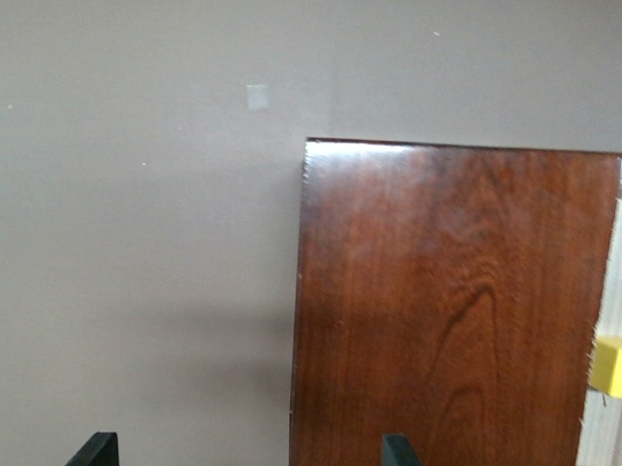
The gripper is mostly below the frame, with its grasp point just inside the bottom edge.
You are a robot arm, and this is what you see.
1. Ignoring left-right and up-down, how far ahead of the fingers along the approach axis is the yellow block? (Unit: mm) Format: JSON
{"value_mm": 254}
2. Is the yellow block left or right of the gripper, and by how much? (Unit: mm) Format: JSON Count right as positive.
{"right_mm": 331}
